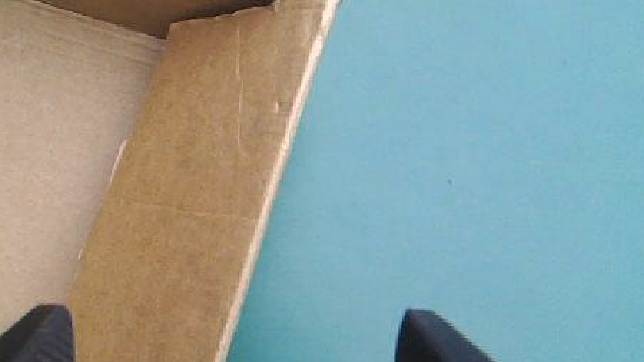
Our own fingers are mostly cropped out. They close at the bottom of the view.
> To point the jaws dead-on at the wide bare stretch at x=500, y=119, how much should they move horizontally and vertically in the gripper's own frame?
134 mm to the right; 27 mm down.
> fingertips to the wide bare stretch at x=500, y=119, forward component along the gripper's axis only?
236 mm.
